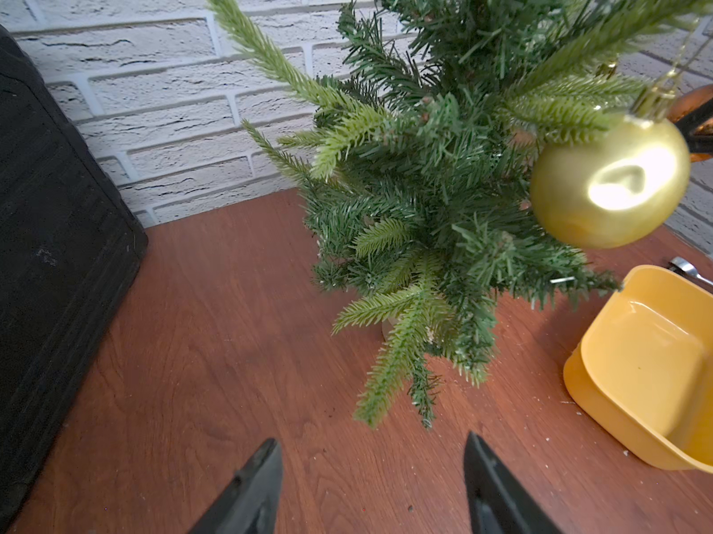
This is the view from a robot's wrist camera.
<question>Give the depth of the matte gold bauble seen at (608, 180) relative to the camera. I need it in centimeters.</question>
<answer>About 11.4 cm</answer>
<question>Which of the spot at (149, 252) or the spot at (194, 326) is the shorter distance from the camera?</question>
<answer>The spot at (194, 326)</answer>
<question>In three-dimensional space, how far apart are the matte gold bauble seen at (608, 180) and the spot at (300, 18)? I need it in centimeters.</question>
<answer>About 52.6 cm</answer>
